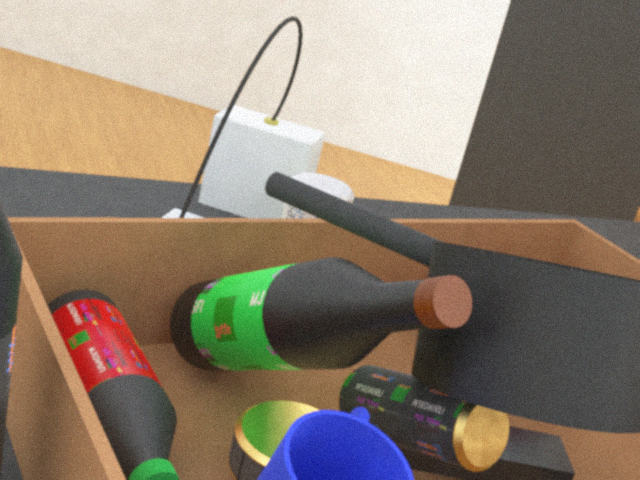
<question>Which has the larger distance to the camera, the surface at (319, 29) or the surface at (7, 290)?</question>
<answer>surface at (319, 29)</answer>
<question>Is the mug seen at (336, 450) nearer to the point the photo was taken from than the can seen at (426, 417)?</question>
<answer>yes</answer>
<question>distance camera the bottle seen at (118, 383)
Give it in centimeters.</question>
<answer>59.3</answer>
<question>Where along the depth axis is the surface at (266, 140), counting from the camera in centimeters?</question>
<answer>103.6</answer>
<question>depth of the surface at (122, 468)
Give it in centimeters.</question>
<answer>56.6</answer>
